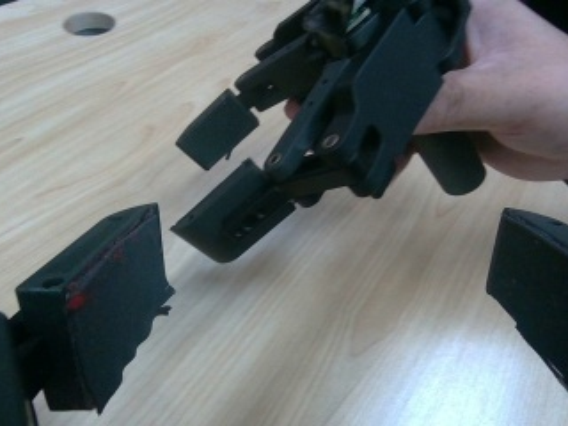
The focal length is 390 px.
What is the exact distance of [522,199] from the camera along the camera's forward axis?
30.3cm

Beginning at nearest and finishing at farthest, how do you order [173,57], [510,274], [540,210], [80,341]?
1. [80,341]
2. [510,274]
3. [540,210]
4. [173,57]

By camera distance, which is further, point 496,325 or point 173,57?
point 173,57

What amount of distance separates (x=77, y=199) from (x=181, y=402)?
0.503ft

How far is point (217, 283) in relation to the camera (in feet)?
0.770

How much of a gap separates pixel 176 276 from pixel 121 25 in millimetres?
305

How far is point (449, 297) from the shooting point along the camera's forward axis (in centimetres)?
24.4

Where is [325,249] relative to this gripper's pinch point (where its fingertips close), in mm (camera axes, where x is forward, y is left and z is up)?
(144, -16, -17)

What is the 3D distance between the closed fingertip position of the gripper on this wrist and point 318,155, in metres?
0.025

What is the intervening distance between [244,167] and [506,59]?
111 millimetres

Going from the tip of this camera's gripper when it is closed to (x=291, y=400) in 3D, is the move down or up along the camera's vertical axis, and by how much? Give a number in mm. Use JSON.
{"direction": "down", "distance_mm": 89}

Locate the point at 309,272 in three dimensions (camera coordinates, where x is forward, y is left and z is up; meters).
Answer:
(0.245, -0.016, -0.038)

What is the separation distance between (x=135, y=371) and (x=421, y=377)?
0.505 ft

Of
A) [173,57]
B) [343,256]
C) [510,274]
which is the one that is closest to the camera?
[510,274]

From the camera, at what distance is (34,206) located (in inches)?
10.08

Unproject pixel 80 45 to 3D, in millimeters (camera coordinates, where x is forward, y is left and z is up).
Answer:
(372, 196, 162)

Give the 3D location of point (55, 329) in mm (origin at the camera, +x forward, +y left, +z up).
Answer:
(63, 37, -19)

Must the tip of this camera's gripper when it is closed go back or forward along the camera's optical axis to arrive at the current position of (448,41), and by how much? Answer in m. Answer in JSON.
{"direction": "forward", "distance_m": 0.020}

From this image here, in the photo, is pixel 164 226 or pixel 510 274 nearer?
pixel 510 274

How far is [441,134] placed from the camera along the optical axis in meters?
0.178

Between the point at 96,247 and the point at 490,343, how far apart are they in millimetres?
233

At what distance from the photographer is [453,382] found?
21.2 cm

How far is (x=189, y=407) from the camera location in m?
0.192

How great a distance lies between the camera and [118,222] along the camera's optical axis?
8.6 cm

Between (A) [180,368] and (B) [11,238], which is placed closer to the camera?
(A) [180,368]

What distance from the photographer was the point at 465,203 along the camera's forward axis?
0.294 metres

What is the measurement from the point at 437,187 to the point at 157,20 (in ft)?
1.105
